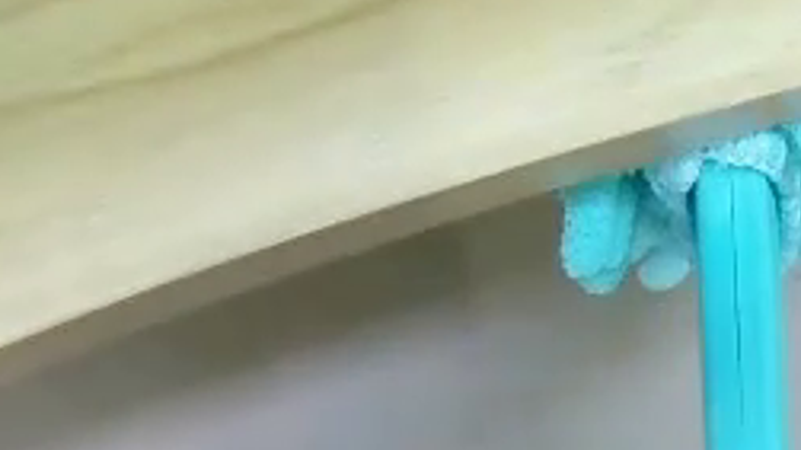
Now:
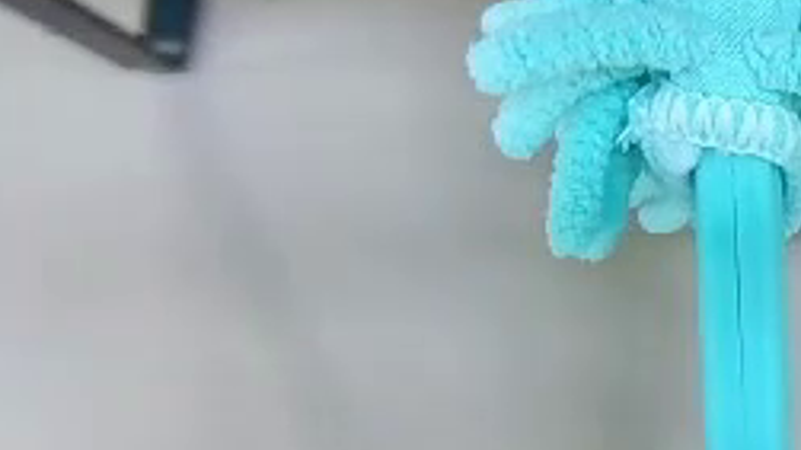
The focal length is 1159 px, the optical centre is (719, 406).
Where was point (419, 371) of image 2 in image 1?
out of view
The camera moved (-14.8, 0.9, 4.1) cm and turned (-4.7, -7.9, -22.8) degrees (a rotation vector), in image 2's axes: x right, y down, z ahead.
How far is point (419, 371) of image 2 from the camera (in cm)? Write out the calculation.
Match in image 1: out of view, so can't triangulate
Estimated depth ≈ 21.0 cm
